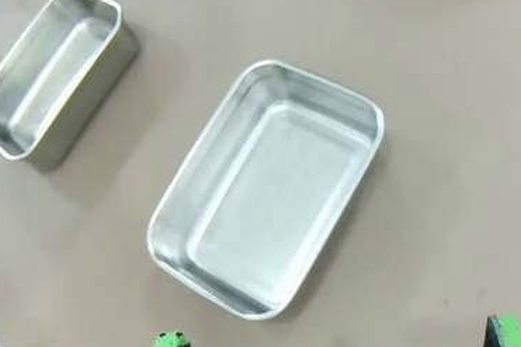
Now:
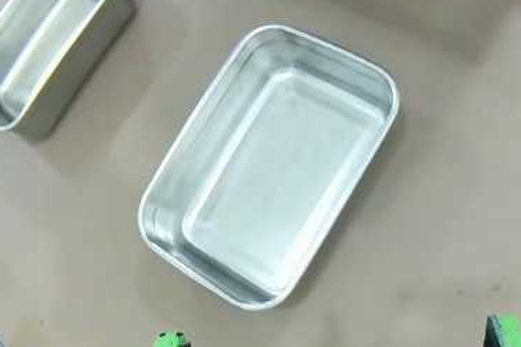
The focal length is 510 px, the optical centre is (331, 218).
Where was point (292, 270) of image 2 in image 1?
[290, 285]
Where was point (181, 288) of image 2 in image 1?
[186, 306]
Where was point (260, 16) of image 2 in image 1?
[256, 52]
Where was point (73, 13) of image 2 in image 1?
[80, 51]
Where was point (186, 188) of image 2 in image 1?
[190, 213]
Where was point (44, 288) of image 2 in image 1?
[55, 309]
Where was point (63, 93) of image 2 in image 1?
[73, 125]
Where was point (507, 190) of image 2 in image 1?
[487, 206]
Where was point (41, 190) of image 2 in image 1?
[52, 217]
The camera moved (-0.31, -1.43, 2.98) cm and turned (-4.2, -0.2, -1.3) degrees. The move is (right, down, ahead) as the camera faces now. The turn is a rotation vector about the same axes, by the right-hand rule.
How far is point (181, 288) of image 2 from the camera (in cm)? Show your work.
Same point in image 1: (186, 306)
Lens distortion: small
With the camera's turn undone = (186, 306) rotated by (4.2, 0.2, 1.3) degrees = (188, 265)
Shift in y = 265 − 288 = -23 px
Pixels from centre = 265 − 218 = 47 px
Depth = (focal length × move down − pixels from centre × move ahead) ÷ shift = (510 × (-1.43) − 47 × 2.98) ÷ (-23) = (-729.3 − 140.06) ÷ (-23) = -869.36 ÷ (-23) = 37.8 cm
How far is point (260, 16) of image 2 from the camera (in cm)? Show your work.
Same point in image 1: (256, 52)
Lens distortion: too large to triangulate
Depth ≈ 41.2 cm
